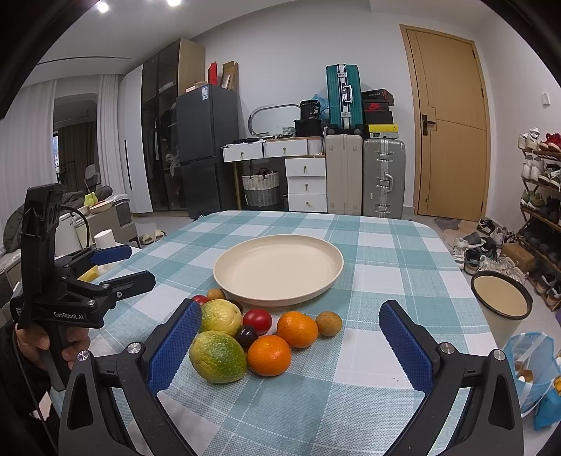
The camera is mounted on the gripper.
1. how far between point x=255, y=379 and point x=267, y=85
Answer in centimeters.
Around 302.8cm
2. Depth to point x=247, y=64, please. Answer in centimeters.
Around 217.5cm
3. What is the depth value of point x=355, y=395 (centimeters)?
Around 14.5cm
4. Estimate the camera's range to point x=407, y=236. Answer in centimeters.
Around 44.9cm
